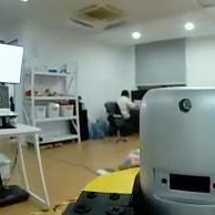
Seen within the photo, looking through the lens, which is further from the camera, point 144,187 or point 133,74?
point 133,74

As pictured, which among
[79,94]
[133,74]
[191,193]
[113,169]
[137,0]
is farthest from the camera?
[133,74]

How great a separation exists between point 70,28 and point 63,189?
12.580 feet

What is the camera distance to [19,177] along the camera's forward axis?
9.163ft

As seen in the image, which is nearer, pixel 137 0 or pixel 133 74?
pixel 137 0

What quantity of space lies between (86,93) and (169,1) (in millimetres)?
2881

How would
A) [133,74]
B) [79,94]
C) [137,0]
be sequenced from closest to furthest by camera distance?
[137,0] < [79,94] < [133,74]

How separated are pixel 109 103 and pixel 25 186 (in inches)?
147.10

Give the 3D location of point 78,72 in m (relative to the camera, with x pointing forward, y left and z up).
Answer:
(5.464, 0.707, 0.772)

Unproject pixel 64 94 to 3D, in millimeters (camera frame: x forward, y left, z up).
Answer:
(5185, 961, 248)

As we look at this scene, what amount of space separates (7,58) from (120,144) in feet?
10.514

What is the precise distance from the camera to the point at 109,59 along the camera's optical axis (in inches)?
232.75

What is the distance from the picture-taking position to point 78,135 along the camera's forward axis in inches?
204.97

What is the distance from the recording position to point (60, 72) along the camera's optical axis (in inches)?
200.39

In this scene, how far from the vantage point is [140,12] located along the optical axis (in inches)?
166.80

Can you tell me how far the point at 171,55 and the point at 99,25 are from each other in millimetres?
1858

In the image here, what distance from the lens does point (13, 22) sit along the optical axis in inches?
194.69

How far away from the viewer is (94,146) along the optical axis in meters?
4.697

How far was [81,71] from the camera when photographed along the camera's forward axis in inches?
216.59

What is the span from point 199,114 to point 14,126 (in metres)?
2.206

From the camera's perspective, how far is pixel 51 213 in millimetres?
1964

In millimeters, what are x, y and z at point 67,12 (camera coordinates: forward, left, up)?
(4370, 908, 1764)

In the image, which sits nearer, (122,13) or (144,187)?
(144,187)
